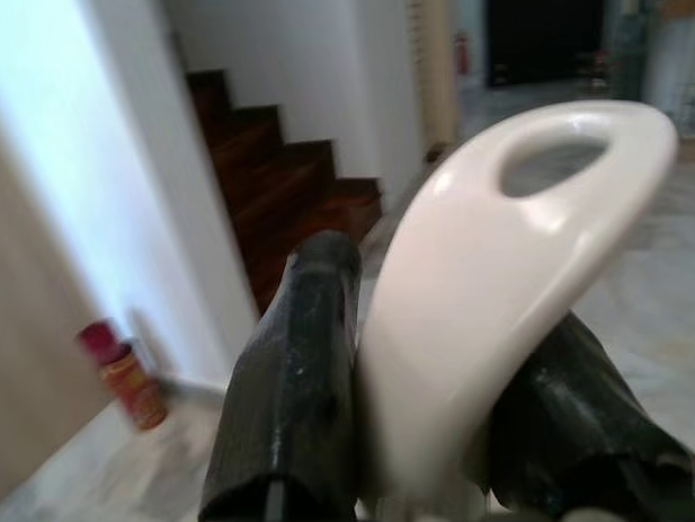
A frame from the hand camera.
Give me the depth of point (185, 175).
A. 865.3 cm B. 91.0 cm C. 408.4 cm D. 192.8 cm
B
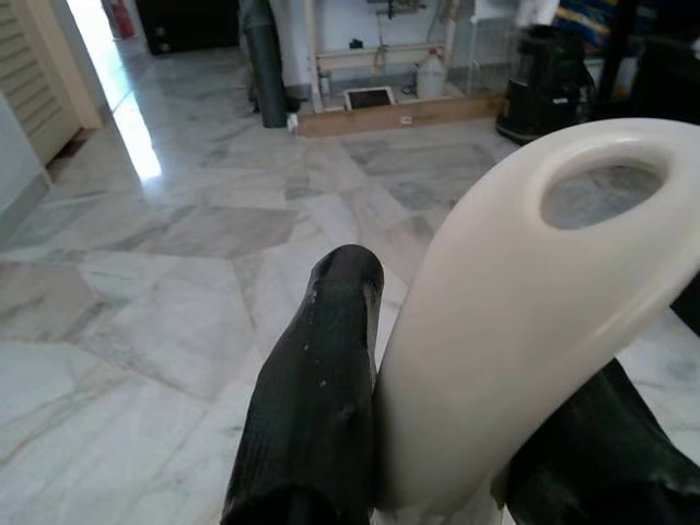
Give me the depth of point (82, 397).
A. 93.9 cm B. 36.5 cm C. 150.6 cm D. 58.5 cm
A
